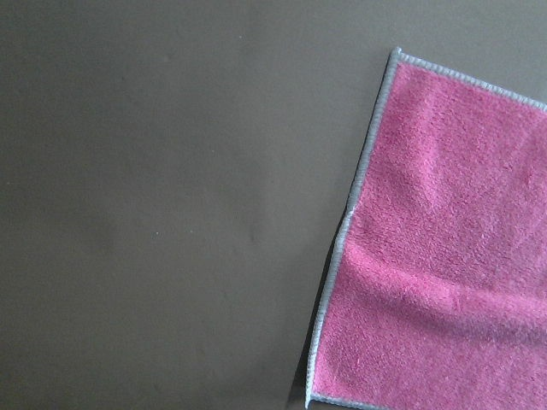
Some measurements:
How far back from the lens is the surface at (45,171)? I need it in cm. Round it. -> 23 cm
Using depth, how far is the surface at (119,375) from the surface at (546,320)? I need it in cm. Round it. -> 30 cm
Roughly how far is the surface at (45,171) from the surface at (482,51) in the actual scene? I need it in cm. Round it. -> 29 cm
Distance of the surface at (192,74) from camera < 9.9 cm? Yes or no? -> no
